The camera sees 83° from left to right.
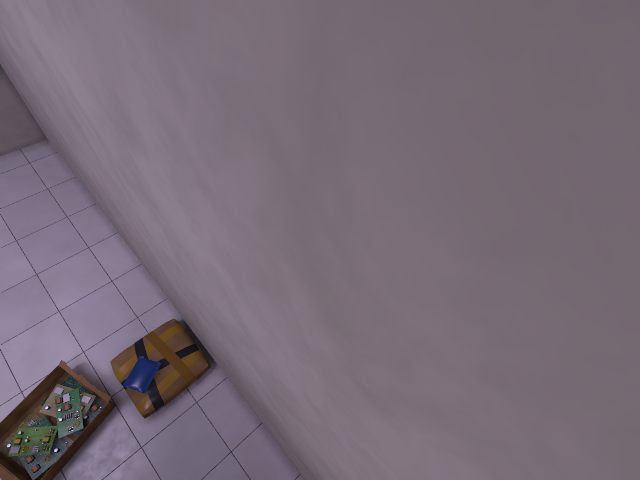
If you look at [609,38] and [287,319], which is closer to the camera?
[609,38]

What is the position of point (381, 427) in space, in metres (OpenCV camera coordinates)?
(0.076, 0.231, 0.442)

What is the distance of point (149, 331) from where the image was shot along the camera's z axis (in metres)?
1.955

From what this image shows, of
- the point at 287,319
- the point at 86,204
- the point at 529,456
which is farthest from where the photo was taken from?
the point at 86,204

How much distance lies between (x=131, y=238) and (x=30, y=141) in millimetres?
1532

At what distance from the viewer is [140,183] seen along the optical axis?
0.783 metres

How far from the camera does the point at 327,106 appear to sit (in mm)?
208

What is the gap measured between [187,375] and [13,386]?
0.819m

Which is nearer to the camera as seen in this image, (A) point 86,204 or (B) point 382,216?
(B) point 382,216

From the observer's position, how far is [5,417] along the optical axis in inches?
62.05

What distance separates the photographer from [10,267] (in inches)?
80.54

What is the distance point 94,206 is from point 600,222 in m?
2.719

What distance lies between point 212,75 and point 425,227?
0.212 m

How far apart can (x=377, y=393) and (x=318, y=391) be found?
0.217 meters

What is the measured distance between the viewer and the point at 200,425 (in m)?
1.744

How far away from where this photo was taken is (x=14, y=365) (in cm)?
177.9

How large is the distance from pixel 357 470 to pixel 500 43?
0.753m

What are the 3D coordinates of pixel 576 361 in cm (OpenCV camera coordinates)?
(12.3, 5.8, 17.3)

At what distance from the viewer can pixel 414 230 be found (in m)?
0.209

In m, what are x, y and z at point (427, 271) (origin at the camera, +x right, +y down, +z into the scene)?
(0.066, 0.019, 0.220)

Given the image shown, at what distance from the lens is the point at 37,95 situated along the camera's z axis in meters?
1.455

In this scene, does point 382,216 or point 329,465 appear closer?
point 382,216

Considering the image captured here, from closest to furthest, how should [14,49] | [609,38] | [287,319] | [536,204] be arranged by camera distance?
[609,38]
[536,204]
[287,319]
[14,49]
